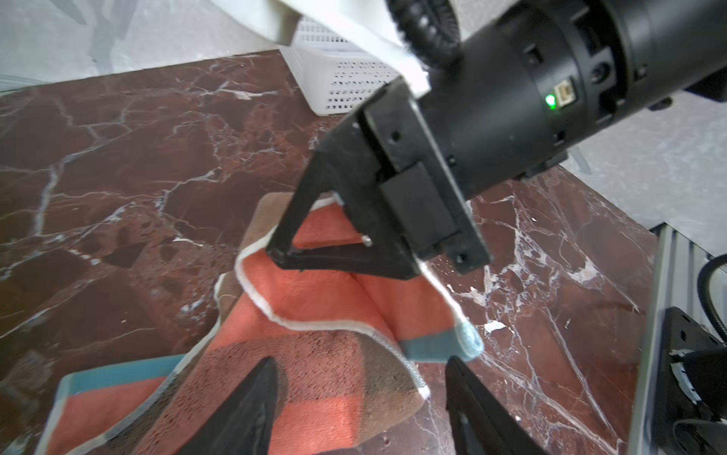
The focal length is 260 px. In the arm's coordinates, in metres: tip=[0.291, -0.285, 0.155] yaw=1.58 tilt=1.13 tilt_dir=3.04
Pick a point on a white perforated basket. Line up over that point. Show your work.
White perforated basket: pixel (339, 74)
Spot straight below the gripper: (322, 405)
Gap right in the picture ≈ -0.014 m (as if seen from straight overhead; perspective puts the point's pixel right of the landing spot)
Gap up in the picture ≈ 0.341 m
Picture right, in the arm's axes = (cos(yaw), sin(yaw)) = (cos(1.58), sin(1.58)) = (-0.009, 1.000)
Picture up, in the arm's axes = (-sin(yaw), cos(yaw)) = (-1.000, -0.009)
Move = gap right × picture right + gap up × picture up = -0.014 × (-0.009, 1.000) + 0.341 × (-1.000, -0.009) = (-0.341, -0.017) m
New position = tip + move = (0.291, -0.285) + (-0.341, -0.017) = (-0.050, -0.302) m
Distance to move = √((-0.341)² + (-0.017)²) = 0.341 m
Lined up already (within 0.02 m)? 0.341 ≥ 0.02, so no
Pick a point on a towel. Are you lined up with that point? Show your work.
Towel: pixel (344, 329)
Spot straight below the gripper: (322, 405)
Gap right in the picture ≈ 0.010 m
Gap up in the picture ≈ 0.044 m
Picture right, in the arm's axes = (cos(yaw), sin(yaw)) = (cos(1.58), sin(1.58)) = (-0.009, 1.000)
Picture up, in the arm's axes = (-sin(yaw), cos(yaw)) = (-1.000, -0.009)
Move = gap right × picture right + gap up × picture up = 0.010 × (-0.009, 1.000) + 0.044 × (-1.000, -0.009) = (-0.044, 0.010) m
New position = tip + move = (0.291, -0.285) + (-0.044, 0.010) = (0.247, -0.275) m
Distance to move = √((-0.044)² + 0.010²) = 0.045 m
Lined up (within 0.02 m)? 0.045 ≥ 0.02, so no
